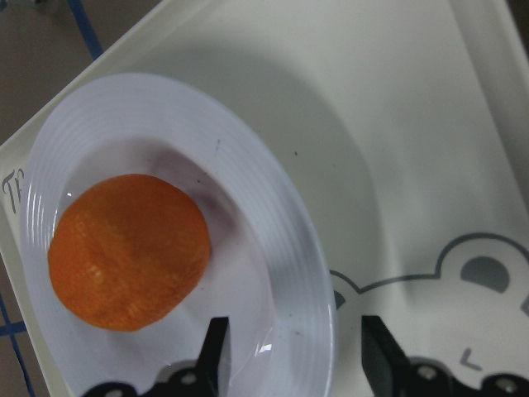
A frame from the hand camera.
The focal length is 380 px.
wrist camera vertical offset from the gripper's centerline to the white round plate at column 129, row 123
Up by 9.1 cm.
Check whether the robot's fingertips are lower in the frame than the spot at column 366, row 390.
No.
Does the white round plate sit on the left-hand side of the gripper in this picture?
Yes.
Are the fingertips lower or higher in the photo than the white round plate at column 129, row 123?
Lower.
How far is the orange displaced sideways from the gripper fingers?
Left by 7.2 cm.
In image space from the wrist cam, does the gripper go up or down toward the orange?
Up.
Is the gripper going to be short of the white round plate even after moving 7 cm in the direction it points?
No.
